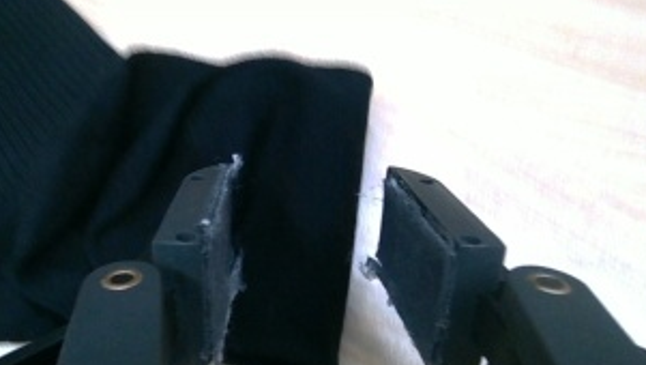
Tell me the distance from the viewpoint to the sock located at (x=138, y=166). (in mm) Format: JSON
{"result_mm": 130}
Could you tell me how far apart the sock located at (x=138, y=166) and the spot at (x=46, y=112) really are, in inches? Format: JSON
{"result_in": 2}
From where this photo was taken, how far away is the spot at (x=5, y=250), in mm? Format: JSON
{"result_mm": 116}
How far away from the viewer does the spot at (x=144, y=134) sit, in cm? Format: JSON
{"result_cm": 14}
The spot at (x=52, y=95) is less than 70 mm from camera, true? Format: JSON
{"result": false}
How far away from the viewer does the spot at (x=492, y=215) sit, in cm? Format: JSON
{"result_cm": 14}
